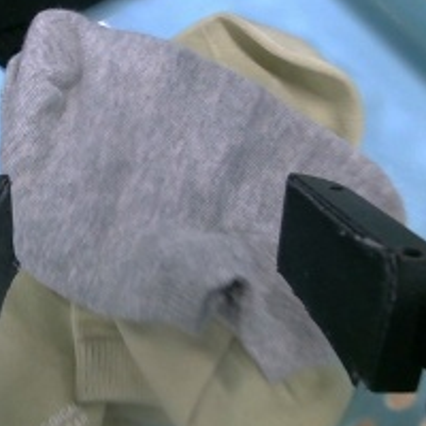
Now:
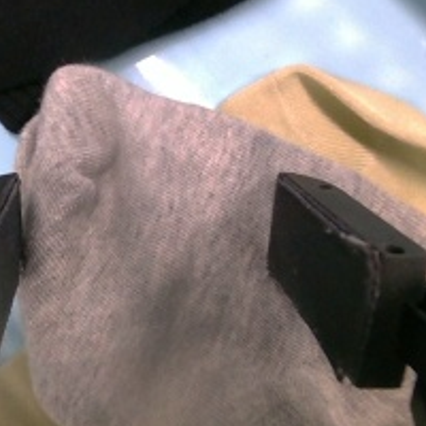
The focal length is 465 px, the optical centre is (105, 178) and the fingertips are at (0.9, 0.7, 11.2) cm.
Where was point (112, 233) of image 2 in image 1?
[74, 130]
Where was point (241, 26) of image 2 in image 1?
out of view
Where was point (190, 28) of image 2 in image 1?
out of view
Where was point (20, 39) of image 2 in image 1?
out of view
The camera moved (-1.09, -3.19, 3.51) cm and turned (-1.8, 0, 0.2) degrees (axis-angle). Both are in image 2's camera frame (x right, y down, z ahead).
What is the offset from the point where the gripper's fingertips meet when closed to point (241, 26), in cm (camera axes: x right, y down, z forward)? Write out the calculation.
Same point in image 1: out of view, so can't triangulate
Estimated depth ≈ 12.7 cm
Right of the camera = (x − centre x) × depth / focal length = (241 − 105) × 12.7 / 465 = 3.7 cm
Down from the camera = (y − centre y) × depth / focal length = (26 − 178) × 12.7 / 465 = -4.2 cm
Offset = (right, down, depth) − fingertips = (3.7, -4.2, 12.7) − (0.9, 0.7, 11.2) = (2.8, -4.9, 1.5) cm
Would closing now pinch that exact spot? no
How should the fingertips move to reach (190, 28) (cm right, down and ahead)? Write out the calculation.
Same point in image 1: out of view, so can't triangulate
Estimated depth ≈ 12.8 cm
Right of the camera = (x − centre x) × depth / focal length = (190 − 105) × 12.8 / 465 = 2.3 cm
Down from the camera = (y − centre y) × depth / focal length = (28 − 178) × 12.8 / 465 = -4.1 cm
Offset = (right, down, depth) − fingertips = (2.3, -4.1, 12.8) − (0.9, 0.7, 11.2) = (1.4, -4.8, 1.6) cm
Would closing now pinch that exact spot? no
